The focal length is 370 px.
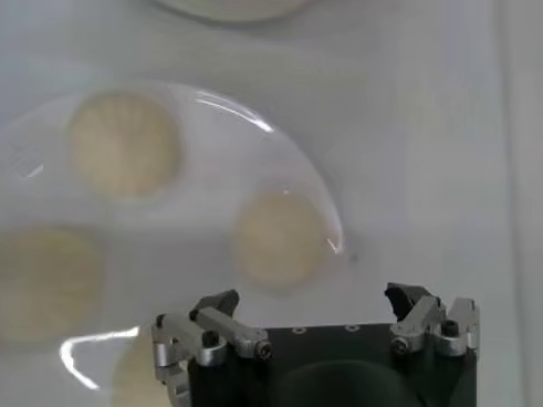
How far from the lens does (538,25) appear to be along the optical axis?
0.45 metres

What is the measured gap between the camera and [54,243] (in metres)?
0.29

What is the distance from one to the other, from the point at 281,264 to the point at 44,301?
190 mm

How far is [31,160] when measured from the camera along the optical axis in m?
0.28

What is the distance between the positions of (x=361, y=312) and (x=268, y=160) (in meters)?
0.18

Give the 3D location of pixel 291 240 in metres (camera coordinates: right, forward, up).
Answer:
(0.019, 0.343, -0.035)

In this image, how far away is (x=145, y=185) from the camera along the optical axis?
31.2 centimetres

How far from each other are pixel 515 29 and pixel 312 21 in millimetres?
292

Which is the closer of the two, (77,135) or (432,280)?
(77,135)

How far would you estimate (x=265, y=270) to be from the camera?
334 millimetres

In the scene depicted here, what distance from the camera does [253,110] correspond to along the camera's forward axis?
0.36 m

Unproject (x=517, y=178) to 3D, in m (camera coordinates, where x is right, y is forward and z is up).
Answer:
(0.313, 0.443, 0.032)

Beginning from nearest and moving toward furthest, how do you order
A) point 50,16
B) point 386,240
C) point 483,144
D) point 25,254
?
1. point 25,254
2. point 50,16
3. point 386,240
4. point 483,144

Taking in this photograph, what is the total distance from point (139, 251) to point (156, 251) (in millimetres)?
13

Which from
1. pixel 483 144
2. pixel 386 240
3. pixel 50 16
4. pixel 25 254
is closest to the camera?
pixel 25 254

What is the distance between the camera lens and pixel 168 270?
31.1 centimetres

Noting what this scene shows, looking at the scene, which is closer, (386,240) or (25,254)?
(25,254)

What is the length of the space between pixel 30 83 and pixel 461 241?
1.486ft

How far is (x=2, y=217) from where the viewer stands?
0.28 metres

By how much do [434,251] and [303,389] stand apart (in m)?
0.32

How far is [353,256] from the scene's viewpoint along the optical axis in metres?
0.37

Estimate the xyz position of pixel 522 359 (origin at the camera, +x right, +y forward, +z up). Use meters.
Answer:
(0.298, 0.408, -0.186)

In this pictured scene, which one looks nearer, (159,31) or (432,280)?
(159,31)
